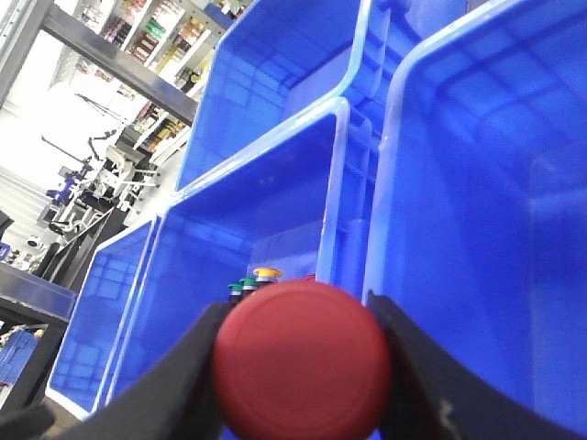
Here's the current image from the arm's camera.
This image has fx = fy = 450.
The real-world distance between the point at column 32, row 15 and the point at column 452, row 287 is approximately 46.1 in.
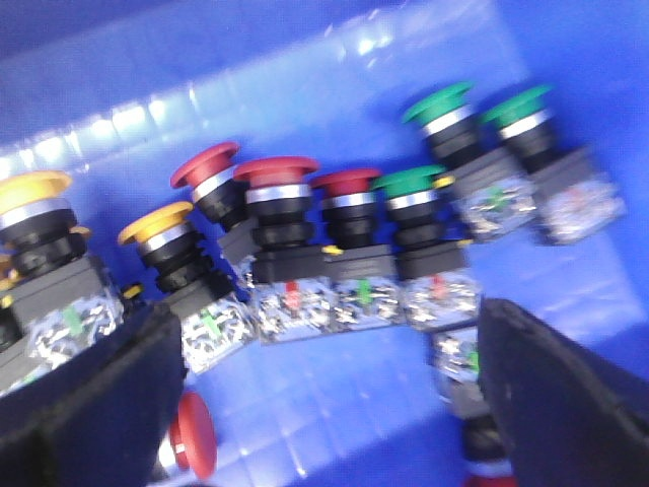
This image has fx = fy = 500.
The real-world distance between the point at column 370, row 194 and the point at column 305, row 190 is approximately 1.6 in.
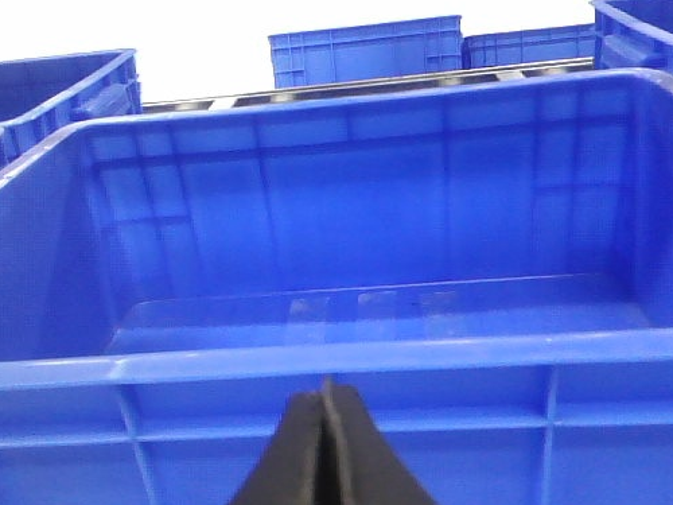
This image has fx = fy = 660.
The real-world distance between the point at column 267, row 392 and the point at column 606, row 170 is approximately 14.3 in.
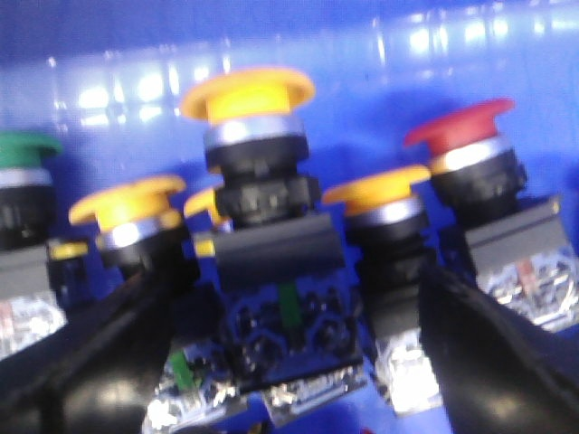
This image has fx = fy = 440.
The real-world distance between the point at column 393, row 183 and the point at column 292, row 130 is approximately 1.6 in.
